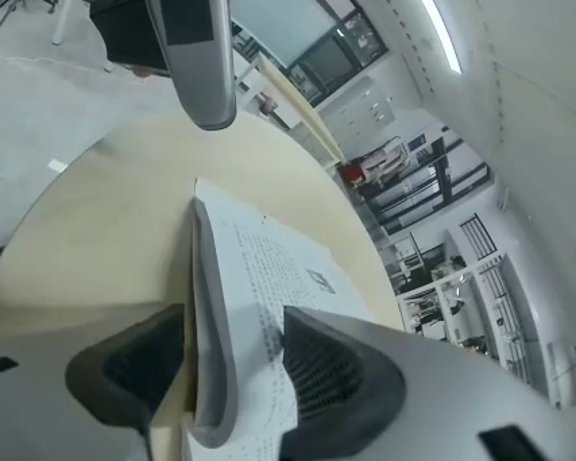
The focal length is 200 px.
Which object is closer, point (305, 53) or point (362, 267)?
point (362, 267)

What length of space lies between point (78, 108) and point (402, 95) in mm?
5125

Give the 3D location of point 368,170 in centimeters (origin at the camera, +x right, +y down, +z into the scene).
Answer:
(192.5, -134.5, 468.8)

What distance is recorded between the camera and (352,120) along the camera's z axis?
3501 millimetres

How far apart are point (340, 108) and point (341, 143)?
0.728m

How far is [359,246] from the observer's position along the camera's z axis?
622 millimetres

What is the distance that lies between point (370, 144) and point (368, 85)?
5.223 feet

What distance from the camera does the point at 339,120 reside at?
11.397ft

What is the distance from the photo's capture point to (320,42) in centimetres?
292.6

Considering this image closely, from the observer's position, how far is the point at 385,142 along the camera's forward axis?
4.474 meters

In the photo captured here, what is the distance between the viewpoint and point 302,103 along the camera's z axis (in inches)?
60.26

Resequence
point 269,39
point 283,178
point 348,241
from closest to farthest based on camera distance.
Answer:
point 283,178
point 348,241
point 269,39

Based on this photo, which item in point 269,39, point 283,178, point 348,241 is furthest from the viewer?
point 269,39

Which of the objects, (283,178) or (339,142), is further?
(339,142)

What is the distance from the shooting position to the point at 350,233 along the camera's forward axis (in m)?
0.589

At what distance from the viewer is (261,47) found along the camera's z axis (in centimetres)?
289.3

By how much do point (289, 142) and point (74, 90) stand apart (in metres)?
1.527

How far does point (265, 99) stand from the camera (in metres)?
3.248

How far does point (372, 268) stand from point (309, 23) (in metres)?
4.218

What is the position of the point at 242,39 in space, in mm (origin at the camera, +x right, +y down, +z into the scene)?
(-612, -3422, 2706)

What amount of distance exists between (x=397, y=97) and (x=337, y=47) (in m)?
1.564

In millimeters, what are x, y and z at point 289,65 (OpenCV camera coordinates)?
(195, -3090, 3210)
